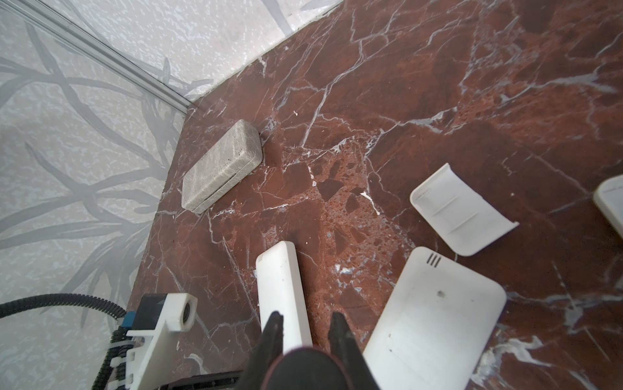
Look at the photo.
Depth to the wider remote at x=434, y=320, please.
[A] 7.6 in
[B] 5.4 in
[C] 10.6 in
B
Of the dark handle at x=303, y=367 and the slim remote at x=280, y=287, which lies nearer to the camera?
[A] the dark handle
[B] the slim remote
A
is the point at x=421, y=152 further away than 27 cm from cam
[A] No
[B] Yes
A
